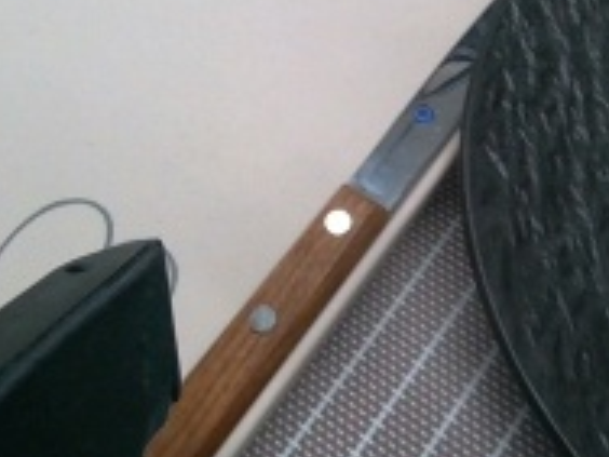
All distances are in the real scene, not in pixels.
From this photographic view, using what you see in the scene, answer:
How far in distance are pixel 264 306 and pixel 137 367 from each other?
73 millimetres

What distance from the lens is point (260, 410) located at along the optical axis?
15.6 cm

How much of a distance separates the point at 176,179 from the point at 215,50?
0.04m

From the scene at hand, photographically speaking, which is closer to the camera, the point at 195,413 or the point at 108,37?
the point at 195,413

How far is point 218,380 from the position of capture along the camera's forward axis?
0.510ft

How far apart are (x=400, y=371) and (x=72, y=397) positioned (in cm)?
9.8

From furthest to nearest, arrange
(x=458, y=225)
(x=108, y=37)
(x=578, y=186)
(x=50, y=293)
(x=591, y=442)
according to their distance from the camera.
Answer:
1. (x=108, y=37)
2. (x=458, y=225)
3. (x=578, y=186)
4. (x=591, y=442)
5. (x=50, y=293)

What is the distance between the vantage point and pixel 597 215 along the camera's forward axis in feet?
0.48

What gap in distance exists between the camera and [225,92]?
20.2 centimetres

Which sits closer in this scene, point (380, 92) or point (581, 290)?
point (581, 290)

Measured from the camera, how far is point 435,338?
162mm

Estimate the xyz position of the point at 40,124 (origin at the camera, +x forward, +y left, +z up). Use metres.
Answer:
(0.212, 0.070, 0.029)

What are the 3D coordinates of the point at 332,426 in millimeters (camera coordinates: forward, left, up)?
(160, -7, -44)

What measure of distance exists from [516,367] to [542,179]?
4.3 cm

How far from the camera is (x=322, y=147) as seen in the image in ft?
0.62

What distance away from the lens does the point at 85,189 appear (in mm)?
201

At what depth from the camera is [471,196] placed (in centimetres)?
14.7

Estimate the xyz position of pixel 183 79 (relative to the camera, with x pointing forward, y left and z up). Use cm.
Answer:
(20.7, 3.2, 4.2)

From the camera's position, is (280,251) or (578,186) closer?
(578,186)

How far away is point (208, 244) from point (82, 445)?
0.11 m

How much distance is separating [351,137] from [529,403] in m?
0.09

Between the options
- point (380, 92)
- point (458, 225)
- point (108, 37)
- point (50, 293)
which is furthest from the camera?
point (108, 37)

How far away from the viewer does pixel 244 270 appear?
0.592ft
